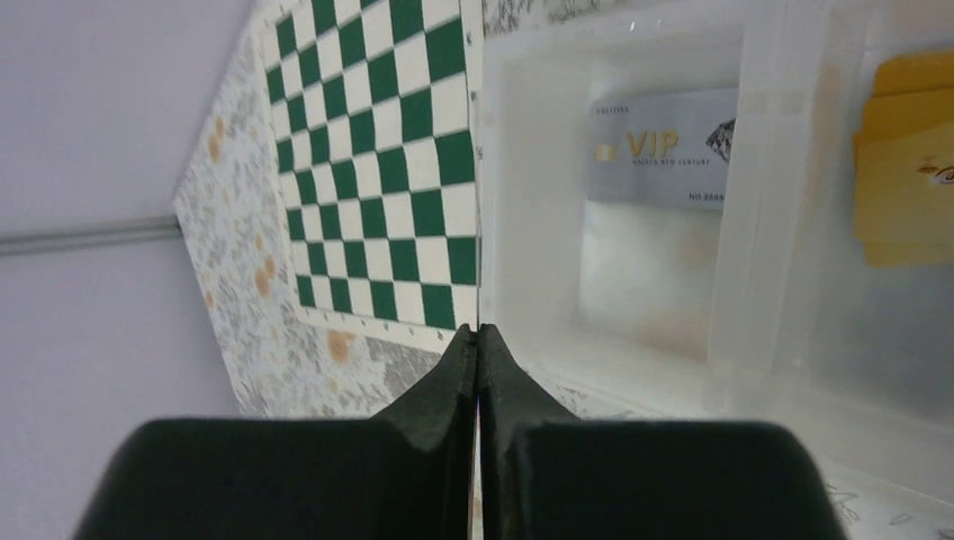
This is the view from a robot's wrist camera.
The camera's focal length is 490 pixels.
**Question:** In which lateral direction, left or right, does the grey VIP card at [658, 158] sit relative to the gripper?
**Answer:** right

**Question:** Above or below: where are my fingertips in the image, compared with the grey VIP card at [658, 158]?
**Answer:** below

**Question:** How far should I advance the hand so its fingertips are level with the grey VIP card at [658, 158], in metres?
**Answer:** 0.118 m

